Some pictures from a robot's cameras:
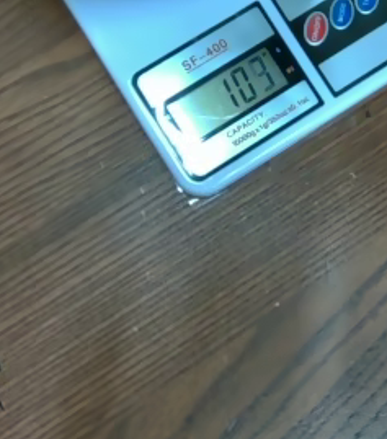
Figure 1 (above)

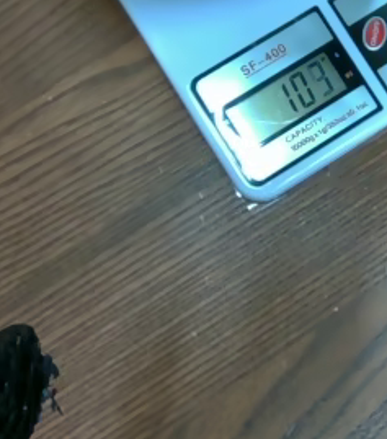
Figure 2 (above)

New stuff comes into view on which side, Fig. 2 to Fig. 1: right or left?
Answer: right
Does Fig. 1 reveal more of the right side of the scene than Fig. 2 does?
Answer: yes
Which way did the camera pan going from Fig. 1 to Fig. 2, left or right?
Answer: left
